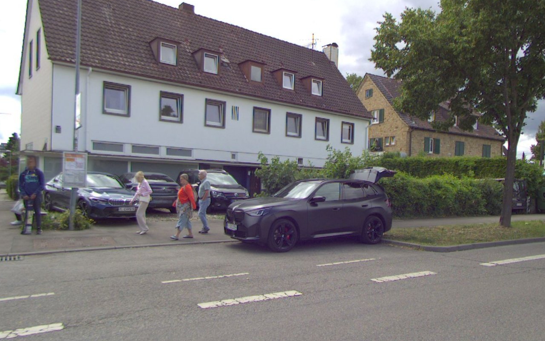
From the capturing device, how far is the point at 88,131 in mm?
19347

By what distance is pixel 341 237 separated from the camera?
11.4 metres

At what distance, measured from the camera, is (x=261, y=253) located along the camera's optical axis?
28.9 feet

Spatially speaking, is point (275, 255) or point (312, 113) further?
point (312, 113)

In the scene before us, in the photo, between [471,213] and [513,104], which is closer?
[513,104]

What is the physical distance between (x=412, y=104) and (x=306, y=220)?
6.53 meters

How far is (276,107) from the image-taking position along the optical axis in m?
25.8

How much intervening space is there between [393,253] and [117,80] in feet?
52.4

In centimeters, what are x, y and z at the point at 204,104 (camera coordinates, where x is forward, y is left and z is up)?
(2293, 365, 342)

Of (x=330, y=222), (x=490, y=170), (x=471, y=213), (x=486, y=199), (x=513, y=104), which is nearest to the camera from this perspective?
(x=330, y=222)

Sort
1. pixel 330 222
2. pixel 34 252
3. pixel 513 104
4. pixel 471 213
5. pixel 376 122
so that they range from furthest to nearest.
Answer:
pixel 376 122 > pixel 471 213 > pixel 513 104 > pixel 330 222 > pixel 34 252

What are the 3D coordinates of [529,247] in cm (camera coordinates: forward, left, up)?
(1003, -636, -182)

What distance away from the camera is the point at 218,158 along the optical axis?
887 inches

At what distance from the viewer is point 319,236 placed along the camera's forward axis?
450 inches

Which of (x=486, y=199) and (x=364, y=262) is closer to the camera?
(x=364, y=262)

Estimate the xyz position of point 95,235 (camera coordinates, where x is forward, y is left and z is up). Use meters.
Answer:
(10.15, 4.23, -1.49)

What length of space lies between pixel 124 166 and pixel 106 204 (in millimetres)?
8341

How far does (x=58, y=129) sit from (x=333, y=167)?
12046mm

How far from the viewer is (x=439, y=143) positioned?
40190 mm

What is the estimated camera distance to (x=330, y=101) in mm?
28629

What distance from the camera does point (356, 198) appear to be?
10729 mm

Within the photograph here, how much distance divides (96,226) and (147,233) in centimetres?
158

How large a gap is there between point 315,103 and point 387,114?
15035mm
